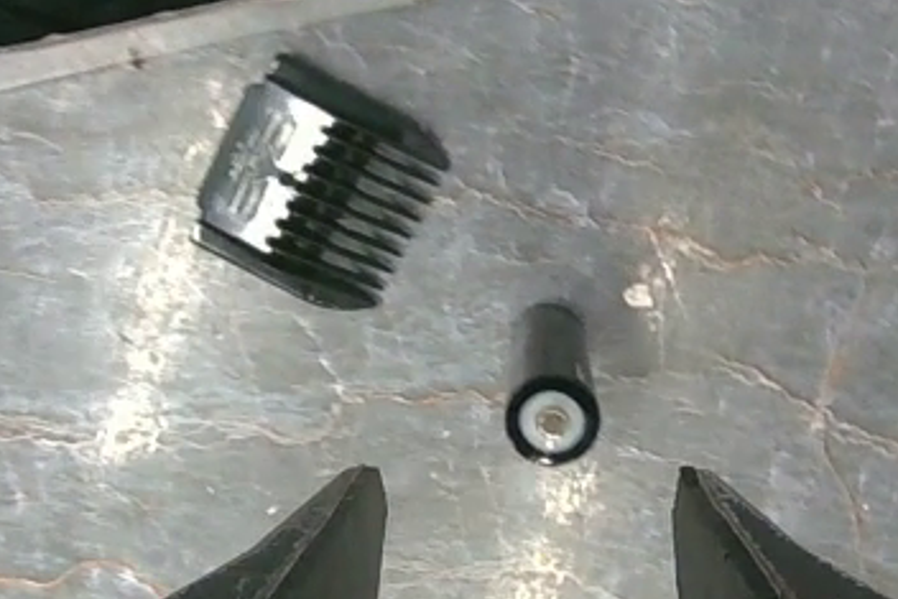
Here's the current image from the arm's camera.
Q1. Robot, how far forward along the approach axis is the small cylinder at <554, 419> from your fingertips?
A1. 3.0 cm.

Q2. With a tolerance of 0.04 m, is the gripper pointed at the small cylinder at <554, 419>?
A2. Yes.

